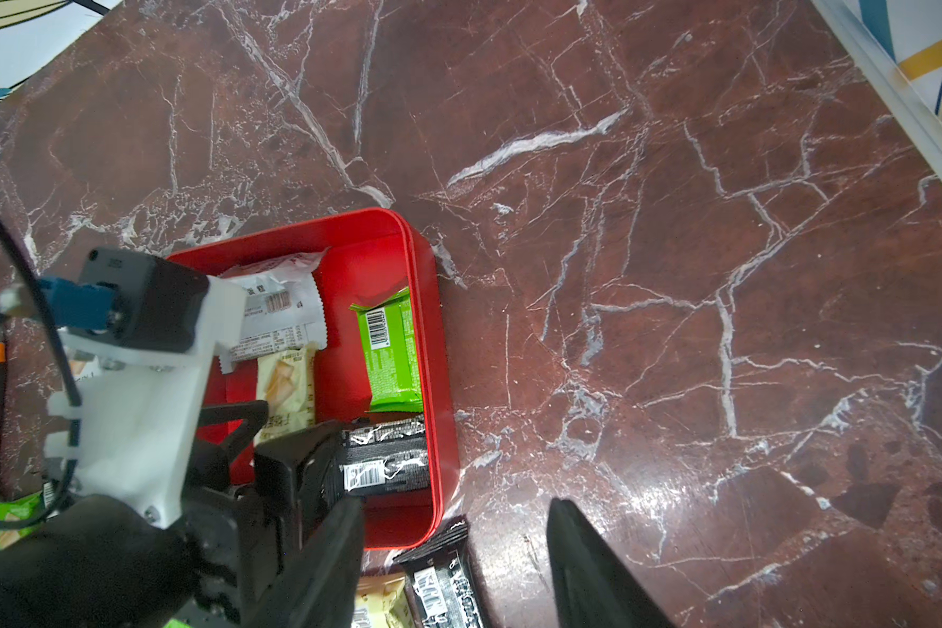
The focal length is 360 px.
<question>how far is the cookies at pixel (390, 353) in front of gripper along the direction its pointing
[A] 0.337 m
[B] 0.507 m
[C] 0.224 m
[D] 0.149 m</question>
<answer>D</answer>
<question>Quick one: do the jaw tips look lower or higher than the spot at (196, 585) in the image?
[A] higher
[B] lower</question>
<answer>A</answer>
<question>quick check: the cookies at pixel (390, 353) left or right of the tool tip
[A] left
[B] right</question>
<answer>A</answer>
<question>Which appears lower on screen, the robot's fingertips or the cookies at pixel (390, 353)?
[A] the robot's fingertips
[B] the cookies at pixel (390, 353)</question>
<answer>A</answer>
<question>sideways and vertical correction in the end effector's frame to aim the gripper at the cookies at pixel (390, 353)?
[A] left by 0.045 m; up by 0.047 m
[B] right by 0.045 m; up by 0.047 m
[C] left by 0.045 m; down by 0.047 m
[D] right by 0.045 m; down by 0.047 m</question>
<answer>C</answer>
